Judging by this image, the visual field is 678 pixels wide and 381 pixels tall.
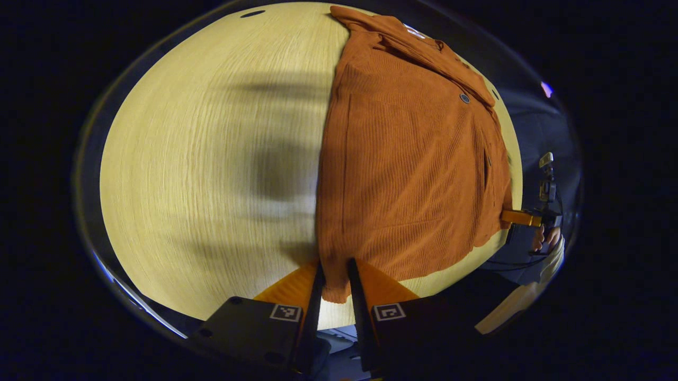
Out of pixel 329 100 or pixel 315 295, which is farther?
pixel 329 100

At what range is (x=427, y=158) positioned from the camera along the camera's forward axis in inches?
5.81

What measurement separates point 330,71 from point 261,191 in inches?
5.19

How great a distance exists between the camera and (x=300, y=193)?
12.2 cm

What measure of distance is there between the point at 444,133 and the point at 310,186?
158 mm

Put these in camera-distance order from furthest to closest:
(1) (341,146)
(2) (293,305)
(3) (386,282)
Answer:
(1) (341,146), (3) (386,282), (2) (293,305)

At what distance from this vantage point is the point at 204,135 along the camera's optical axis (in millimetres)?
95

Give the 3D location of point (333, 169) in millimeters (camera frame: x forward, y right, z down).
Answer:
(124, -3, -21)

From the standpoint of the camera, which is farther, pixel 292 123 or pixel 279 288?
pixel 292 123

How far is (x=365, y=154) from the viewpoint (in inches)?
5.15

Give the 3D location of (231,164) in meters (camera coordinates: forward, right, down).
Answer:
(0.106, -0.078, -0.025)

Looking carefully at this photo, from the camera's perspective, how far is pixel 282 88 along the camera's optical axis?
4.14 inches

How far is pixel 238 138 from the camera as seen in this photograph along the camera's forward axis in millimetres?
104

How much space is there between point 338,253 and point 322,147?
0.096 metres

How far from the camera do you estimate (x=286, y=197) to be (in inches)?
4.75

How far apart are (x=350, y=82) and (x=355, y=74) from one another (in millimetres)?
12

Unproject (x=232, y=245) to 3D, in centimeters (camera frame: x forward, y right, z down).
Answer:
(11.4, -8.6, 4.7)

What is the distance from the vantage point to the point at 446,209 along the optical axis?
0.165m

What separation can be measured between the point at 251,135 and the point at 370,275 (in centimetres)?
14.4

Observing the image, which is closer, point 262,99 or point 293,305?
point 293,305

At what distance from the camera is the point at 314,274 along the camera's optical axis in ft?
0.359

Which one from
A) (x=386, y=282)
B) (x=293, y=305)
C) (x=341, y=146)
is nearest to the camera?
(x=293, y=305)

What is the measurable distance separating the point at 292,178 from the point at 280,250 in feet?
0.216
